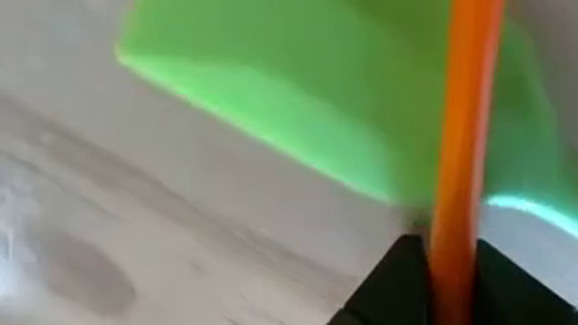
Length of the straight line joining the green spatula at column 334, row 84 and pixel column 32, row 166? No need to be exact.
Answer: approx 2in
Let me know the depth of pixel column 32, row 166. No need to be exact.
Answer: It's 4in away.
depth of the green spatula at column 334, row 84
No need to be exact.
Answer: Roughly 3in from the viewpoint.
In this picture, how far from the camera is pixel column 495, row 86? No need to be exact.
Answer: Its depth is about 3in.
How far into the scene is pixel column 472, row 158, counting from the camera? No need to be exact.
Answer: About 3in from the camera.
